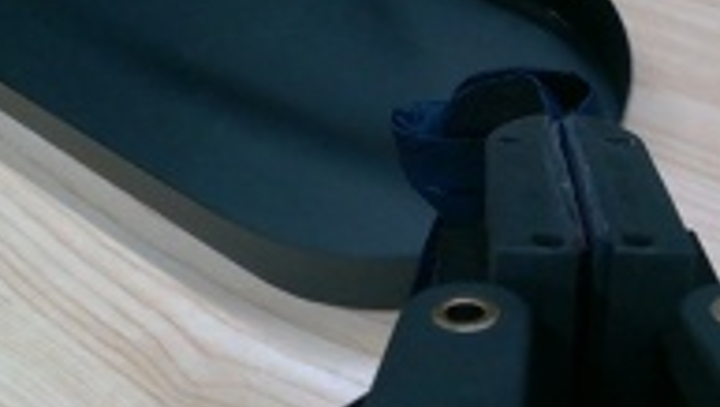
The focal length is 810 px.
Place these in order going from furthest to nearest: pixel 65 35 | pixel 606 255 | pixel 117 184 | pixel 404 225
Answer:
1. pixel 65 35
2. pixel 117 184
3. pixel 404 225
4. pixel 606 255

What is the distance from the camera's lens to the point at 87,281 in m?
0.26

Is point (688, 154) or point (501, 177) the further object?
point (688, 154)

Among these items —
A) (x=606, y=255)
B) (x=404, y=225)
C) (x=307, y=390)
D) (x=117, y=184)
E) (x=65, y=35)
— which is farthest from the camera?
(x=65, y=35)

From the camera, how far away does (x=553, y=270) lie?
78mm

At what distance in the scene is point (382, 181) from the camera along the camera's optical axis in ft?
0.88

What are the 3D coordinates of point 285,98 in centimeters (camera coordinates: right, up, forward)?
(-2.5, 3.8, 29.6)

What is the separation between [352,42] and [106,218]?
106 mm

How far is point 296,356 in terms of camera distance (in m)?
0.24

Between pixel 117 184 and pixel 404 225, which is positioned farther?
pixel 117 184

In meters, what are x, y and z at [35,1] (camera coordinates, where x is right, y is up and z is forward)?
(-0.128, 0.082, 0.346)

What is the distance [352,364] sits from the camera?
9.15 inches

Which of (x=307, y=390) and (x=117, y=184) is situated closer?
(x=307, y=390)

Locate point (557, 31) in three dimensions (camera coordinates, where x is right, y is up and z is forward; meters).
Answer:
(0.075, 0.065, 0.295)

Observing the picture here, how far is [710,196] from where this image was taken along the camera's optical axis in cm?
24.8

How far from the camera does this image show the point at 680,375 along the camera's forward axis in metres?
0.07

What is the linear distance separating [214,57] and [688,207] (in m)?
0.18

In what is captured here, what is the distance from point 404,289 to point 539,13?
0.439 feet

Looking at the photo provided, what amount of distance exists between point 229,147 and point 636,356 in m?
0.22

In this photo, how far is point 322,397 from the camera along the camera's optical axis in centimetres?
22.8

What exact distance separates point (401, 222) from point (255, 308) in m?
0.05

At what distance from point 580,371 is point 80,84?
269 mm

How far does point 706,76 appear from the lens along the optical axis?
28.0cm
